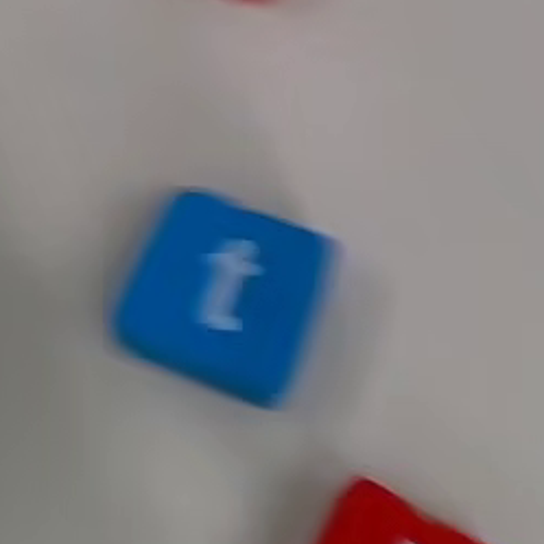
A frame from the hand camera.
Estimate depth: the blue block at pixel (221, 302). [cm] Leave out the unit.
14.1
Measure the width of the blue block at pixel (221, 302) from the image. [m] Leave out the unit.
0.031
